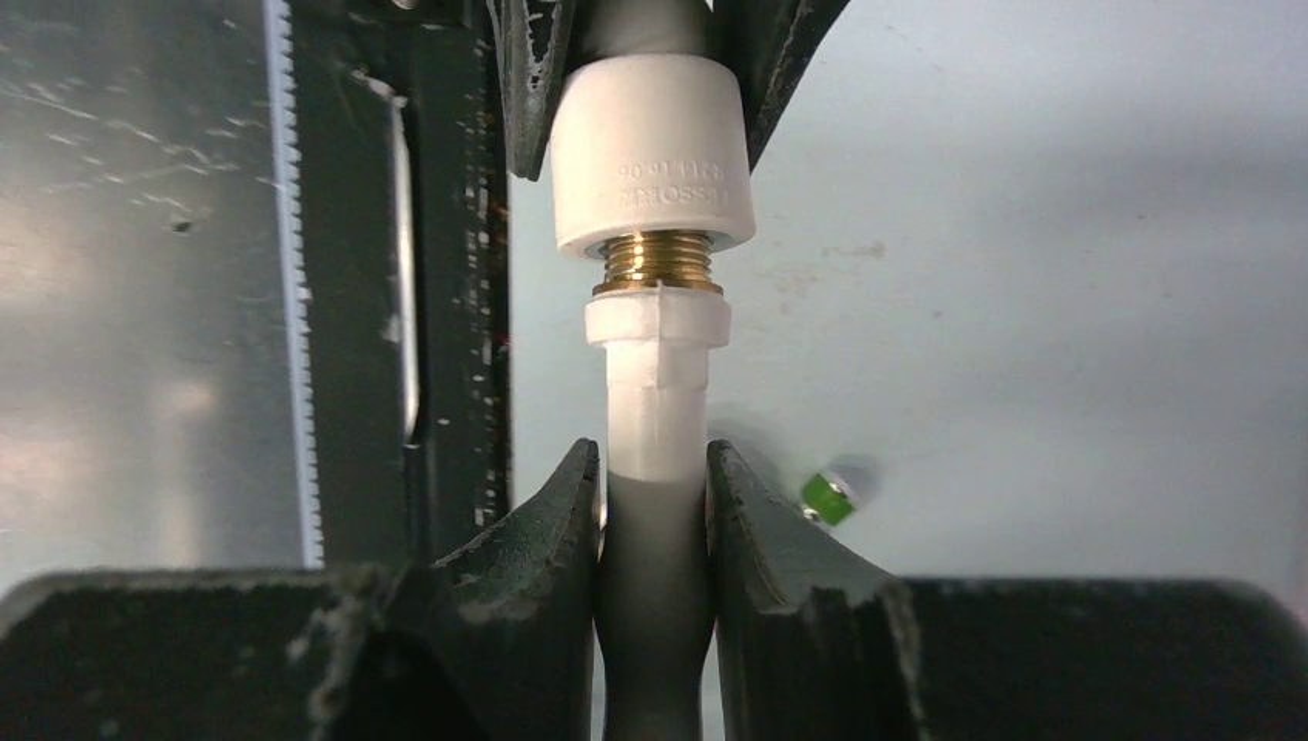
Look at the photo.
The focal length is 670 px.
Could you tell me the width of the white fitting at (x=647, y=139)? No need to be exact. roughly 4 cm
